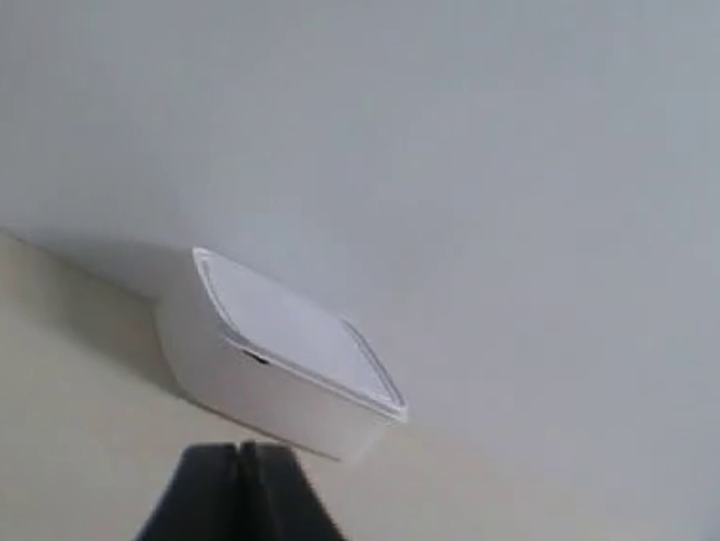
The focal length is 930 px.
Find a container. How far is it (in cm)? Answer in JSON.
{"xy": [254, 351], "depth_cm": 63.1}
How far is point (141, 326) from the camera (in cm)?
70.0
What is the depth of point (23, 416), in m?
0.516
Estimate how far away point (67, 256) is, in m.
0.708
